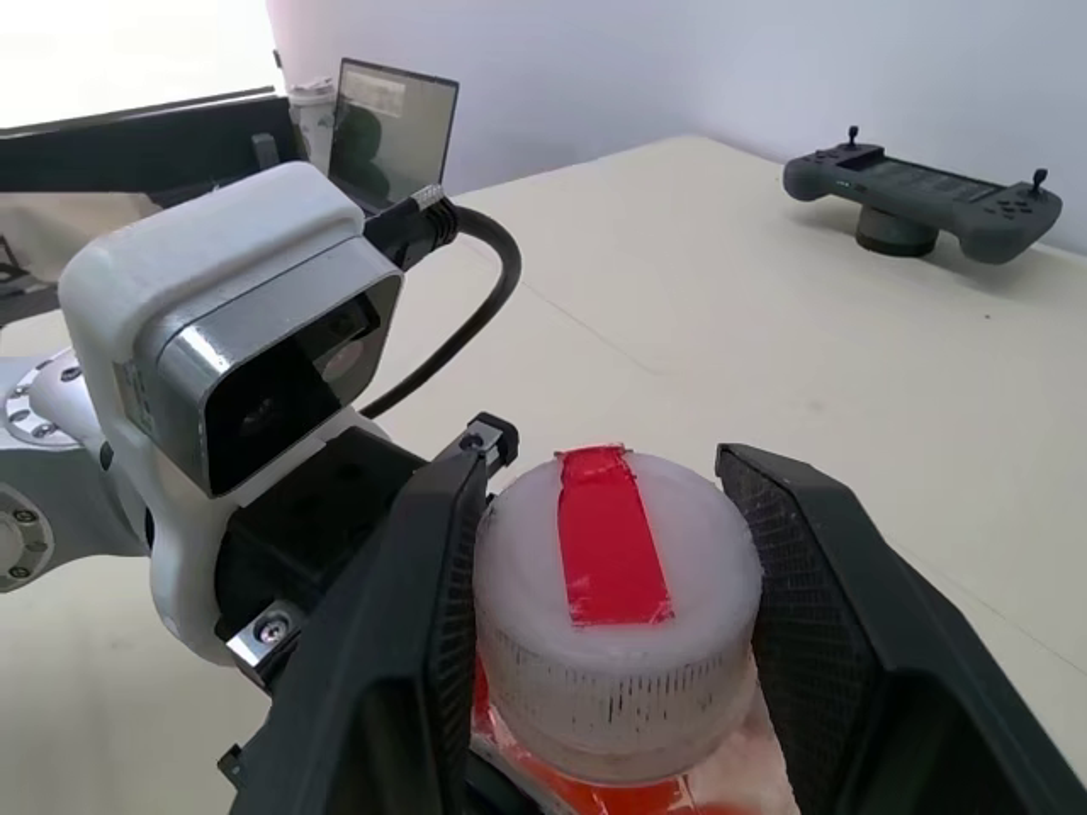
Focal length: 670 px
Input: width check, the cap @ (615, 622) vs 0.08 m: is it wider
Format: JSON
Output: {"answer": false}
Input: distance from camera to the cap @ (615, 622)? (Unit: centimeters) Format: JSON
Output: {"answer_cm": 7.5}
